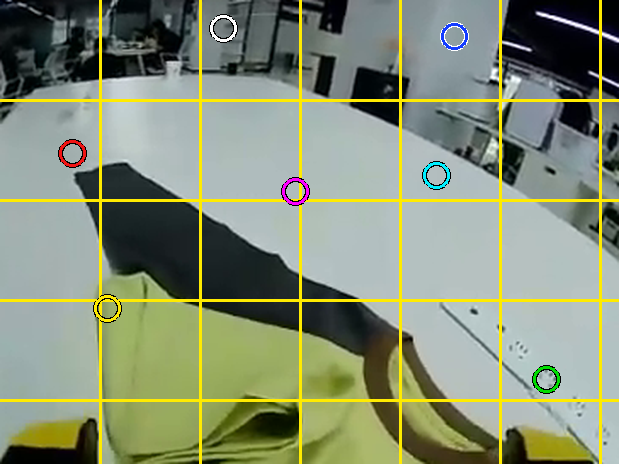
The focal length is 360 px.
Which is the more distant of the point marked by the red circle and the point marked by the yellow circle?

Between the point marked by the red circle and the point marked by the yellow circle, the object deeper in the scene is the point marked by the red circle.

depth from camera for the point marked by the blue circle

Seen from the camera, the point marked by the blue circle lies at a depth of 234.7 cm.

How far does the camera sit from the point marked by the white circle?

The distance between the camera and the point marked by the white circle comes out to 543.6 cm.

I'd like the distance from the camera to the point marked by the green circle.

The z-distance from the camera to the point marked by the green circle is 26.3 cm.

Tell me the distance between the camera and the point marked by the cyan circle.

From the viewpoint of this photo, the point marked by the cyan circle is 73.2 cm away.

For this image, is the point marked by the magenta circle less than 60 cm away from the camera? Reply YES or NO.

YES.

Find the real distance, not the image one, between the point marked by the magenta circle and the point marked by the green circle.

The 3D distance between the point marked by the magenta circle and the point marked by the green circle comes to 39.6 cm.

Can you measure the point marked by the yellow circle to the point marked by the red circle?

The 3D distance between the point marked by the yellow circle and the point marked by the red circle comes to 41.6 cm.

